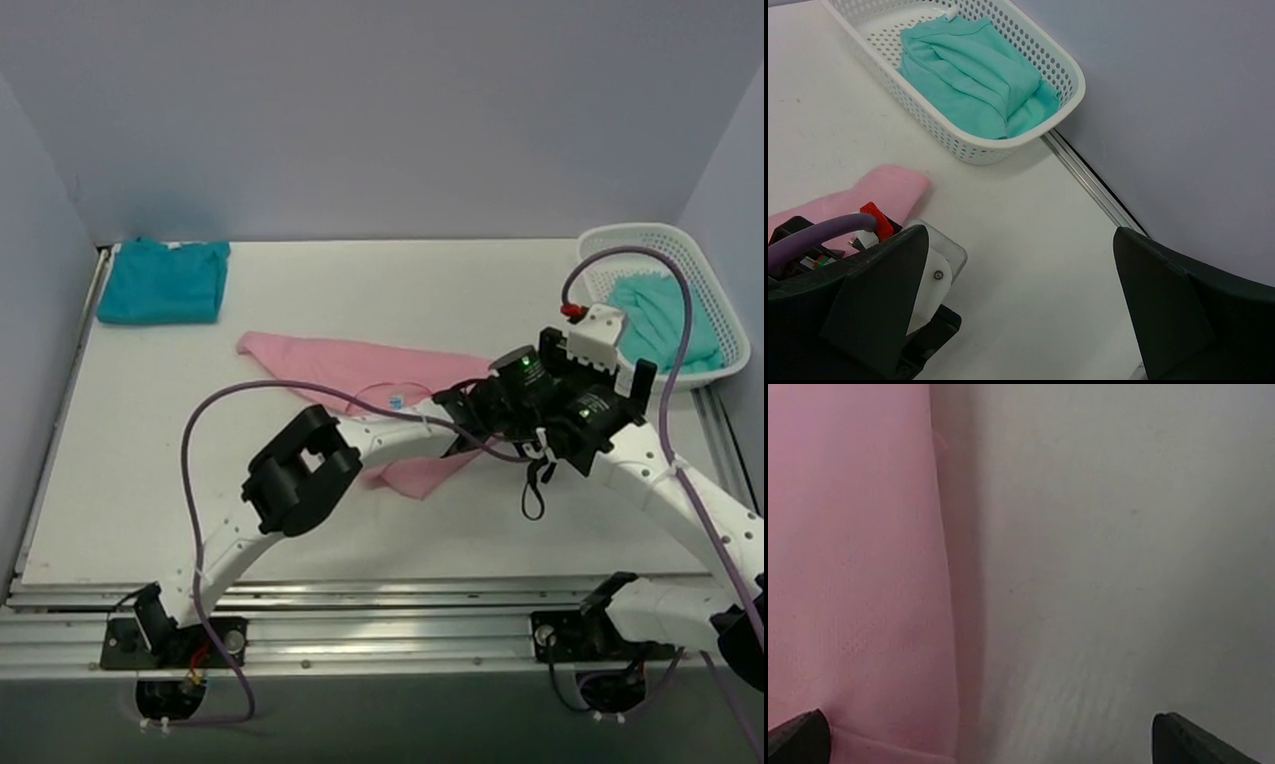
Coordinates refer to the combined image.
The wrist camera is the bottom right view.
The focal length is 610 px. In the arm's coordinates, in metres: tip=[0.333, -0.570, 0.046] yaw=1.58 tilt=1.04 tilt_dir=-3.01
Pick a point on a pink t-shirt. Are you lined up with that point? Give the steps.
Pink t-shirt: pixel (818, 566)
Spot straight below the gripper: (1014, 707)
Gap right in the image ~ -0.047 m
Gap up in the image ~ 0.035 m
Image right, in the arm's axes = (cos(yaw), sin(yaw)) = (cos(1.58), sin(1.58)) = (-0.009, 1.000)
Image up, in the arm's axes = (-sin(yaw), cos(yaw)) = (-1.000, -0.009)
Move = gap right * image right + gap up * image up = -0.047 * (-0.009, 1.000) + 0.035 * (-1.000, -0.009) = (-0.035, -0.047) m
New position = tip + move = (0.333, -0.570) + (-0.035, -0.047) = (0.298, -0.617) m
Distance to move = sqrt((-0.035)**2 + (-0.047)**2) = 0.059 m
Lined up (within 0.02 m)? 0.059 >= 0.02, so no
